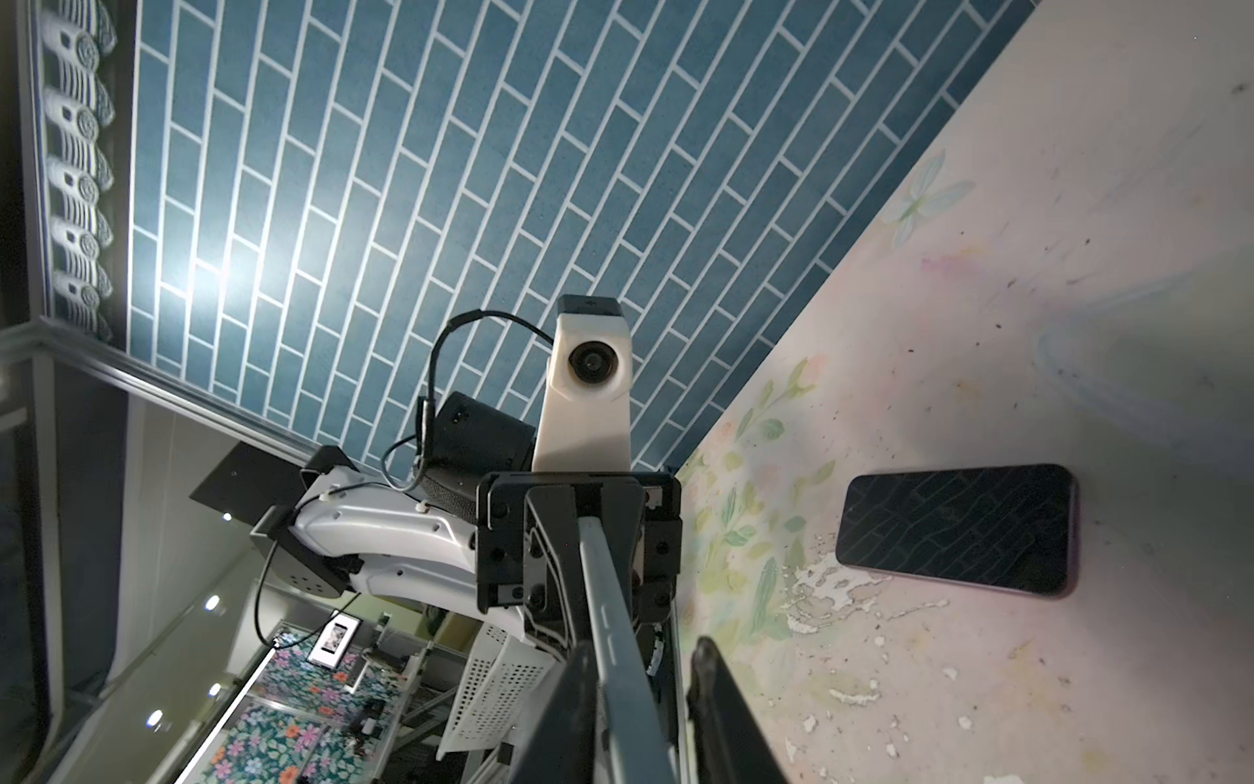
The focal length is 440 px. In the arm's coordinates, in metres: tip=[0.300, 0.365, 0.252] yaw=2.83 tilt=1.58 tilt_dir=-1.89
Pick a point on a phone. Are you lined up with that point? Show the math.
Phone: pixel (609, 609)
Going straight down, the gripper lands at: (632, 662)
Offset right in the picture ≈ -0.005 m
Offset up in the picture ≈ 0.014 m
Picture right, in the arm's axes = (cos(yaw), sin(yaw)) = (cos(2.83), sin(2.83)) = (-0.952, 0.307)
Picture up, in the arm's axes = (-sin(yaw), cos(yaw)) = (-0.307, -0.952)
Move = offset right * picture right + offset up * picture up = -0.005 * (-0.952, 0.307) + 0.014 * (-0.307, -0.952) = (0.000, -0.015) m
Target = tip + move = (0.300, 0.365) + (0.000, -0.015) = (0.300, 0.350) m
Distance to move = sqrt(0.000^2 + (-0.015)^2) = 0.015 m
Lined up (within 0.02 m)? 0.015 < 0.02, so yes
